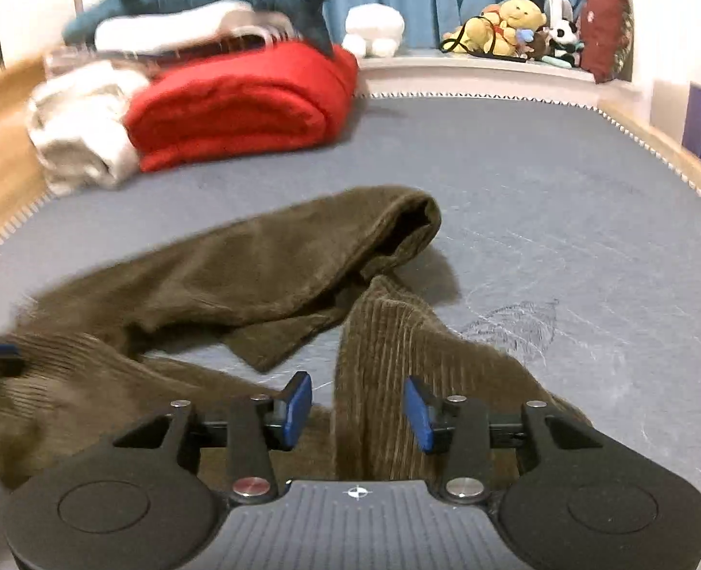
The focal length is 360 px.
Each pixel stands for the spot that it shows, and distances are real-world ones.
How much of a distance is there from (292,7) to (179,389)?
880 millimetres

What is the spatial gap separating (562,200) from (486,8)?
1.315 metres

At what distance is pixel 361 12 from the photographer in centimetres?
100.5

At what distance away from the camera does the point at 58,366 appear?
0.921 feet

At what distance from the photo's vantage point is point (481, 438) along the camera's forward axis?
0.073 metres

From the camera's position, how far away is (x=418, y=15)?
1.354 metres

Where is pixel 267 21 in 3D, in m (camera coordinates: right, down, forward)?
(-0.232, -0.723, 0.777)

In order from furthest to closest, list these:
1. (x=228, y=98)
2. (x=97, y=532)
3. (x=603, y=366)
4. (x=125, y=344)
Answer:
1. (x=228, y=98)
2. (x=125, y=344)
3. (x=603, y=366)
4. (x=97, y=532)

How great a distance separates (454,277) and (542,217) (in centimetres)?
19.0

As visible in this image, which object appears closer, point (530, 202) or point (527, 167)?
point (530, 202)

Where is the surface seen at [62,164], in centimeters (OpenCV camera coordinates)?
(-95.9, -40.9, 86.8)

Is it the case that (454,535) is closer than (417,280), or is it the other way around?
(454,535)

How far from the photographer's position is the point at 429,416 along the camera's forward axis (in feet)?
0.305

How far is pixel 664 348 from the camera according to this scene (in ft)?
0.803

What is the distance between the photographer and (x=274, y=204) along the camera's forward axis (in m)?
0.568

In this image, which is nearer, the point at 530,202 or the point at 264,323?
the point at 264,323

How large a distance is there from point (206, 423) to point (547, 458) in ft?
0.269

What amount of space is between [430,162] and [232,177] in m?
0.405

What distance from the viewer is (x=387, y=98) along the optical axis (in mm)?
1110

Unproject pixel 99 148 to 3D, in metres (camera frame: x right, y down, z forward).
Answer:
(-0.698, -0.384, 0.772)

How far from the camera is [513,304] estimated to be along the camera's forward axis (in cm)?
32.8

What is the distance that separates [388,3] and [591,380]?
181.2 centimetres

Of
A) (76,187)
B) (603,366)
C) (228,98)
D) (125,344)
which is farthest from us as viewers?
(76,187)
